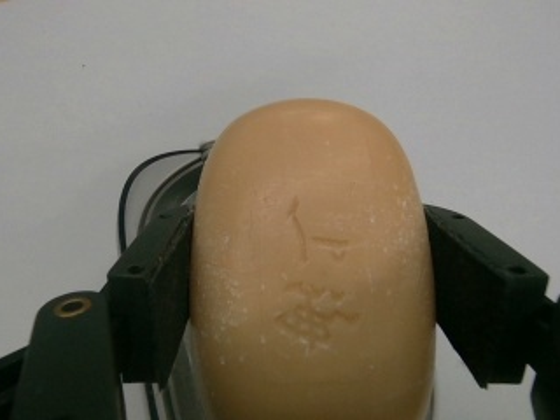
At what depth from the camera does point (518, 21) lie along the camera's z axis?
255mm

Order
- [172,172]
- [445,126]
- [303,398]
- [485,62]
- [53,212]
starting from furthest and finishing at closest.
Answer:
[485,62], [445,126], [53,212], [172,172], [303,398]

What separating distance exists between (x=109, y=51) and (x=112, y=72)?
0.060ft

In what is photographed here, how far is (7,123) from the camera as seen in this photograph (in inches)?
8.06

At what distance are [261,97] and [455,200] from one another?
0.12m

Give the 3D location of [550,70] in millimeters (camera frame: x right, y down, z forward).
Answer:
(166, -85, 237)

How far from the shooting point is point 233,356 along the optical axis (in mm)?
70

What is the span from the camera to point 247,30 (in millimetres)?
242

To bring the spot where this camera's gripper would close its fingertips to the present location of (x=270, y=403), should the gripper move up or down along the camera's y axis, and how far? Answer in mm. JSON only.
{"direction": "down", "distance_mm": 28}

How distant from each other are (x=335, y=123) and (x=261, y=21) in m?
0.19

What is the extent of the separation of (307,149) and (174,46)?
0.19 meters

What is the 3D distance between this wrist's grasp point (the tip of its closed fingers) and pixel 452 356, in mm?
103

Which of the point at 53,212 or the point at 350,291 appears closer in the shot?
the point at 350,291

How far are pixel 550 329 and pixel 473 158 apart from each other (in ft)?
0.53

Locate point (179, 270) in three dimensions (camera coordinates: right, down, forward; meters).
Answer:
(-0.021, 0.013, 0.078)

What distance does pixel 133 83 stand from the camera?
0.22m

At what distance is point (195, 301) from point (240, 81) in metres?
0.17

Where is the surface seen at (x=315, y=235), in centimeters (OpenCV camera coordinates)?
(0.7, 0.5, 7.3)

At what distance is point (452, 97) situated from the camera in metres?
0.23

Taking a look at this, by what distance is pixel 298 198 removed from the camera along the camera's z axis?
0.247ft

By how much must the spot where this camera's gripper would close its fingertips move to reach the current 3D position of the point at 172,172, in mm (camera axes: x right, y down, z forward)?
(-47, -21, 32)

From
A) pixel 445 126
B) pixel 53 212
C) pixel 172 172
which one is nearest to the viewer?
pixel 172 172

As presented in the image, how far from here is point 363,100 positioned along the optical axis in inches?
8.72

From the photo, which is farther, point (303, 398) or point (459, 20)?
point (459, 20)

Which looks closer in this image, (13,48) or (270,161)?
(270,161)

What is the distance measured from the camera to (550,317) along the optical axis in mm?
67

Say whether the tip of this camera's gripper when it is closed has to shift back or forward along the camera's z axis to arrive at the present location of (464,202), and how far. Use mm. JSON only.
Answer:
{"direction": "forward", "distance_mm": 84}
